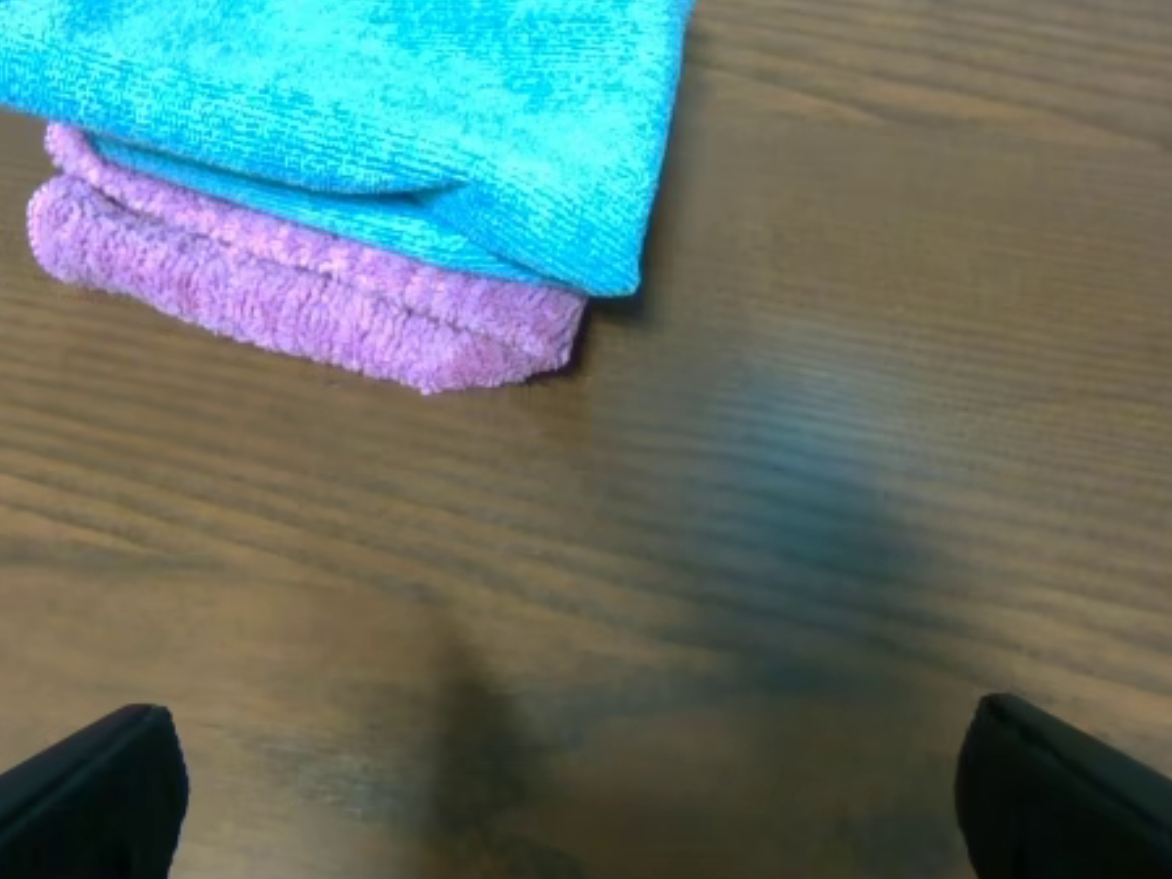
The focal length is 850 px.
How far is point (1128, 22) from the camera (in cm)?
29.4
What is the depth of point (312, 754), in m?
0.178
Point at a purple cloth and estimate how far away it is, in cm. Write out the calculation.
Pixel: (283, 286)
Edges: (35, 194), (559, 366)
Size in the image = √((559 − 35)² + (366 − 194)²) = 552 px
True size ≈ 14.7 cm
Distance from the camera = focal length × true size / size in the image = 850 × 14.7 / 552 = 22.6 cm
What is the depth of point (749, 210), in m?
0.253
